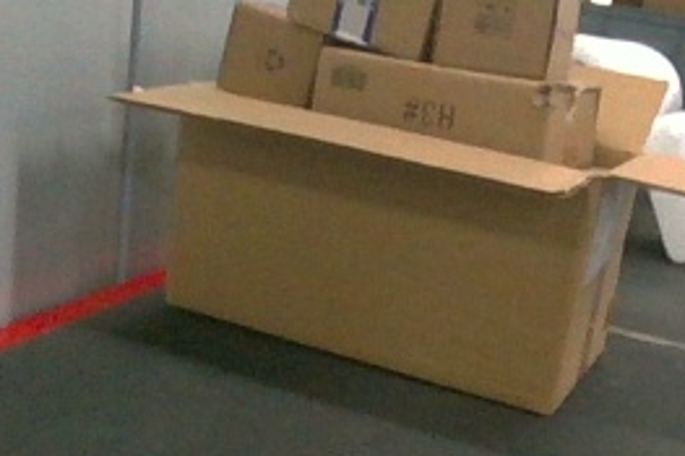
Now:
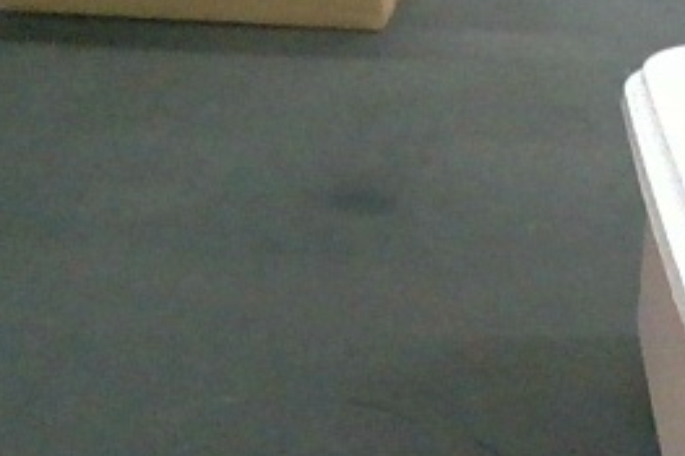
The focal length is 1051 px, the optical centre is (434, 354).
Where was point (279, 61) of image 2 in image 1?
[419, 442]
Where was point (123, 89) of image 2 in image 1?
[232, 451]
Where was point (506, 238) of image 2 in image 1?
out of view
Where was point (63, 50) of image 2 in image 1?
[200, 376]
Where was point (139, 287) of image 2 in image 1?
out of view
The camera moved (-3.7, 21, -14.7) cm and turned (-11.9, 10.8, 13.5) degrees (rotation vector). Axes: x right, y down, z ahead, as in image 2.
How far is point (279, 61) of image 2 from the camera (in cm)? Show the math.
Match in image 1: (419, 442)
Lens distortion: small
Corrected for the turn = (419, 442) rotated by (11.9, -10.8, -13.5) degrees = (214, 249)
Disparity in y = 249 - 61 = 188 px
Pixels from centre = 249 - 354 = -105 px
Depth = (focal length · move down - pixels from centre · move ahead) / disparity = (1051 · 21 - (-105) · (-14.7)) / 188 = (22071 - 1543.5) / 188 = 20527.5 / 188 = 109.2 cm
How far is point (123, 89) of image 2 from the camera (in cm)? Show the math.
Match in image 1: (232, 451)
Lens distortion: small
Corrected for the turn = (232, 451) rotated by (11.9, -10.8, -13.5) degrees = (22, 304)
Disparity in y = 304 - 89 = 215 px
Pixels from centre = 304 - 354 = -50 px
Depth = (focal length · move down - pixels from centre · move ahead) / disparity = (1051 · 21 - (-50) · (-14.7)) / 215 = (22071 - 735) / 215 = 21336 / 215 = 99.2 cm
